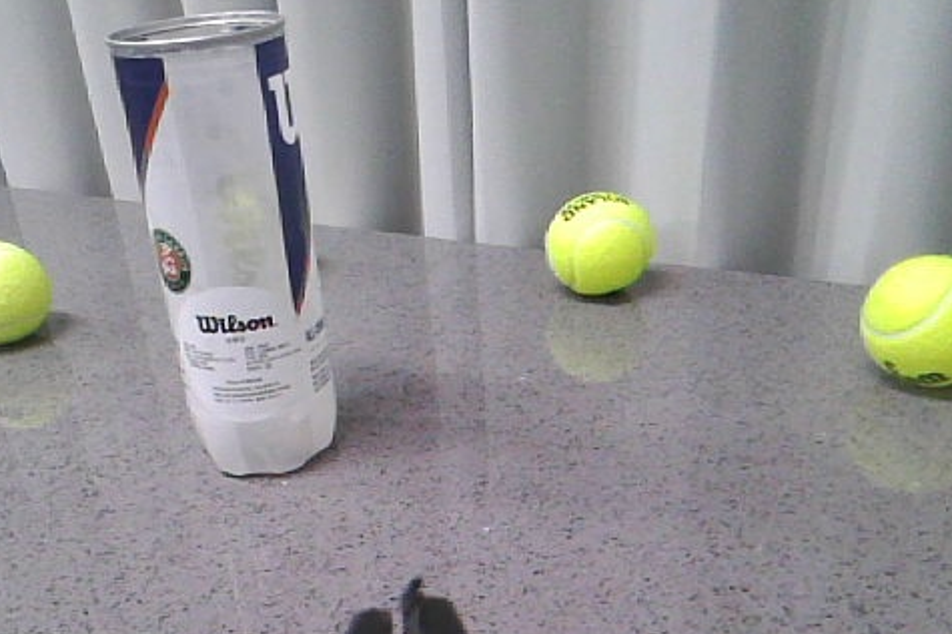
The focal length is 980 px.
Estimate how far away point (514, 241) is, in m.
0.750
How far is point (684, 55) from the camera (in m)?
0.626
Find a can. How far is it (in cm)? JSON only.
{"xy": [233, 251], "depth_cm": 42.1}
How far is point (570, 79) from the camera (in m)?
0.685
